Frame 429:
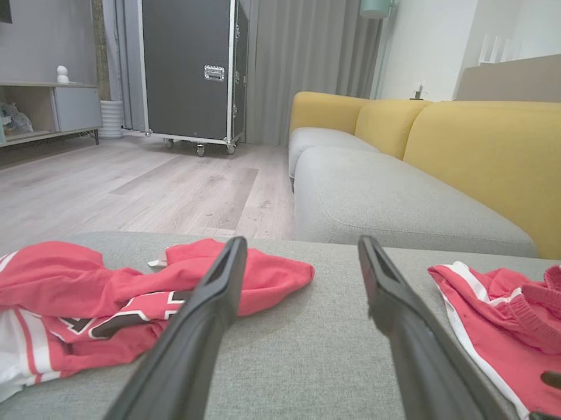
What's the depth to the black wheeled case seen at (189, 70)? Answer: 7.7 feet
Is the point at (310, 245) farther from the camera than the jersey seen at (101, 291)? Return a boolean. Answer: true
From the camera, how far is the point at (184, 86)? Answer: 7.8 feet
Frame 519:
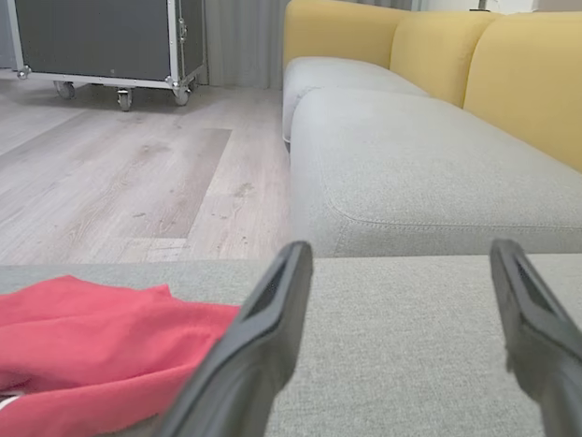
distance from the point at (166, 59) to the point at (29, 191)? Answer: 3.8 feet
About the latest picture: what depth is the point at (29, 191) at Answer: 5.0 feet
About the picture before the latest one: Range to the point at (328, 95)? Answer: 8.9 feet
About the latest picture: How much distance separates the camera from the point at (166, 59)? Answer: 8.0 feet
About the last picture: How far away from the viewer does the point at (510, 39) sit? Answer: 4.1 feet
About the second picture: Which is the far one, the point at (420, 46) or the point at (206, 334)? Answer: the point at (420, 46)
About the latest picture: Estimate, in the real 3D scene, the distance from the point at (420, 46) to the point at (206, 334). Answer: 6.8 feet
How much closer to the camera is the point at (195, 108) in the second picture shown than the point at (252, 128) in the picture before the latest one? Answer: 2.9 feet
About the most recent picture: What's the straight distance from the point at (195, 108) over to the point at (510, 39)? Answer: 6.0 feet
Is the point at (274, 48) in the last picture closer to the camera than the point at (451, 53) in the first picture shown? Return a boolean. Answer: false
